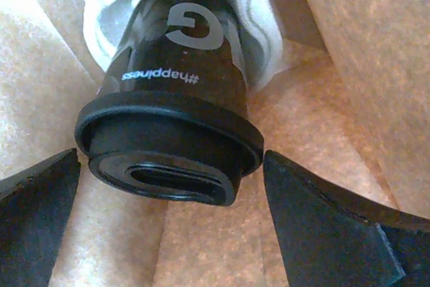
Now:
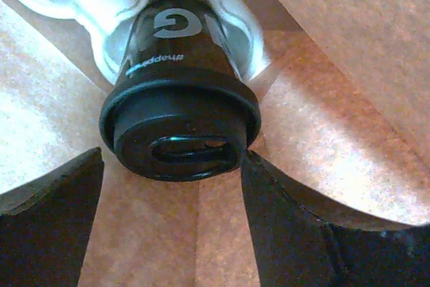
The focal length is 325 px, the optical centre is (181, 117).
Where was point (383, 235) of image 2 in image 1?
on the gripper
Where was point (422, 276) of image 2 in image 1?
on the gripper
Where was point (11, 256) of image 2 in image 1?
on the gripper
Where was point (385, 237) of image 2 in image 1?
on the gripper
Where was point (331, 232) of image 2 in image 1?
on the gripper
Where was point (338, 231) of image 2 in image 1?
on the gripper
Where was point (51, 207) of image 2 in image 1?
on the gripper
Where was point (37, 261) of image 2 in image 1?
on the gripper
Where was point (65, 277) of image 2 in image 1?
on the gripper
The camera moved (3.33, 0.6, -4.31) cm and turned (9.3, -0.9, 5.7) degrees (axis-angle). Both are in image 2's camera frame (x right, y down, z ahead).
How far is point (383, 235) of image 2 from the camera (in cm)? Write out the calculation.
Match in image 1: it moves with the camera, so can't triangulate
Depth ~ 4.3 cm
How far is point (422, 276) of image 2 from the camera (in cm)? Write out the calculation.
Match in image 1: it moves with the camera, so can't triangulate
Depth ~ 4.1 cm
